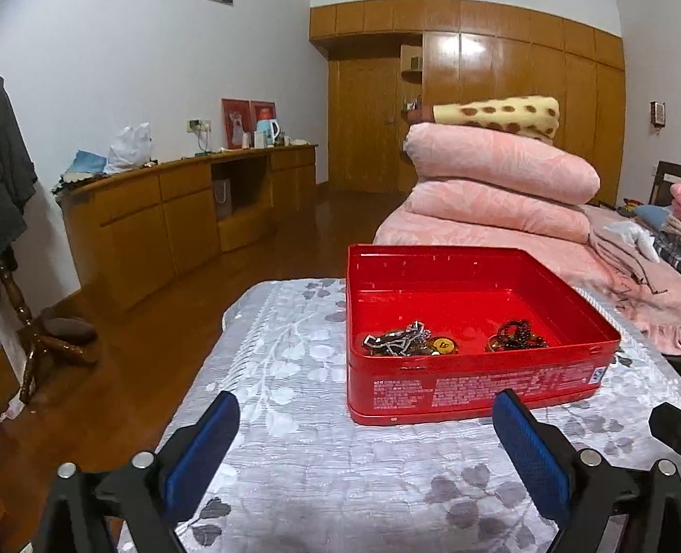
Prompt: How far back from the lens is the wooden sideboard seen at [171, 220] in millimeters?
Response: 1443mm

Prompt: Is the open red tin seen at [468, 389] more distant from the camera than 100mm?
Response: yes

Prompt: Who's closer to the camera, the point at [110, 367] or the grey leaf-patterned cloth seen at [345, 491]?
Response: the grey leaf-patterned cloth seen at [345, 491]

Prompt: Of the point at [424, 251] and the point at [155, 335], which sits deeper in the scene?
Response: the point at [155, 335]

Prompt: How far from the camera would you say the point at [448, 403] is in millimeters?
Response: 211mm

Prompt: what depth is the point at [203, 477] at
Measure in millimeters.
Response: 73mm

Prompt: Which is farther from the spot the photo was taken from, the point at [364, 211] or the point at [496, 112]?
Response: the point at [364, 211]

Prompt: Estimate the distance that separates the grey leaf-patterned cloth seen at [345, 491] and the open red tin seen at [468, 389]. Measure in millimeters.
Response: 114mm

